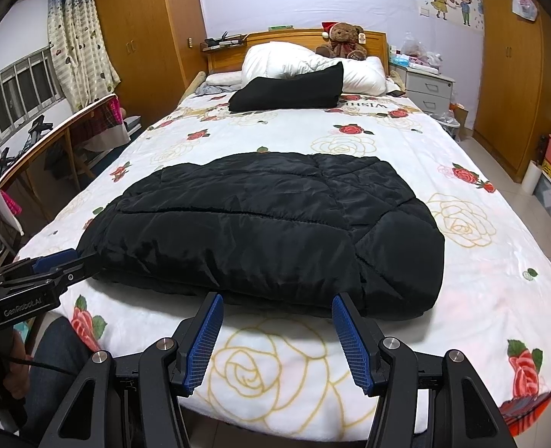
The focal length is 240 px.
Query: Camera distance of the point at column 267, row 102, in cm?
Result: 96.4 cm
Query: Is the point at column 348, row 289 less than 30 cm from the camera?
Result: yes
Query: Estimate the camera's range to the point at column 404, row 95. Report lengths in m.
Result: 1.123 m
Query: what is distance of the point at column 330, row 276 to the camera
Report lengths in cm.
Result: 18.4 cm
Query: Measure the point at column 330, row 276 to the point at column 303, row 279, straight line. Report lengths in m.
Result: 0.023 m
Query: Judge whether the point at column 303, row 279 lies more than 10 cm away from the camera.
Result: yes
